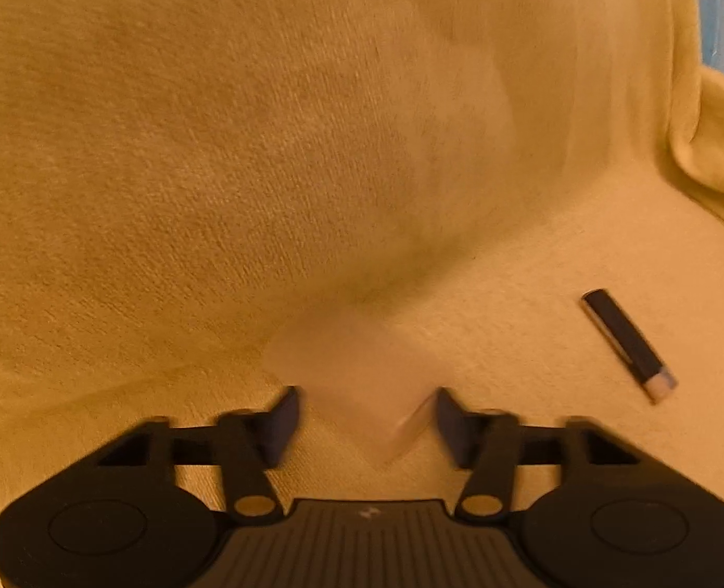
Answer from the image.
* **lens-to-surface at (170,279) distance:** 142 millimeters
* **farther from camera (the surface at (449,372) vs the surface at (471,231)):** the surface at (471,231)
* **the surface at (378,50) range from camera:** 129 millimeters
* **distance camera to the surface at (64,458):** 147 millimeters
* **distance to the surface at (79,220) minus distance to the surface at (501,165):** -105 millimeters
